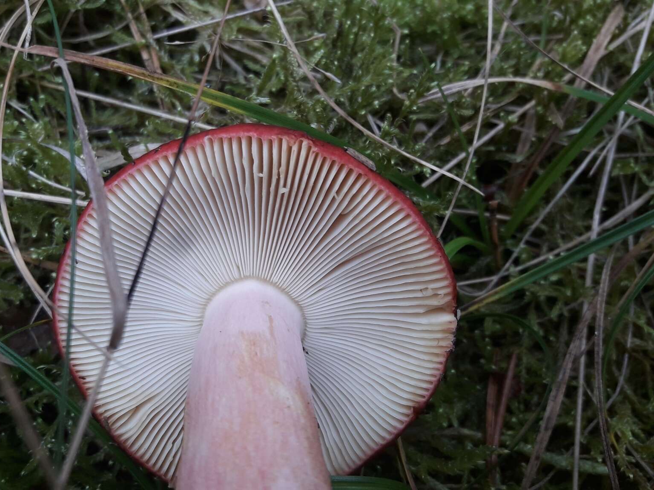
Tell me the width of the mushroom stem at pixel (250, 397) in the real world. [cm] 2.4 cm.
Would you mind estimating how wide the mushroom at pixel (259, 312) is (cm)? 8.0 cm.
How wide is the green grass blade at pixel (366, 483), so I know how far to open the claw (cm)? 0.3 cm.
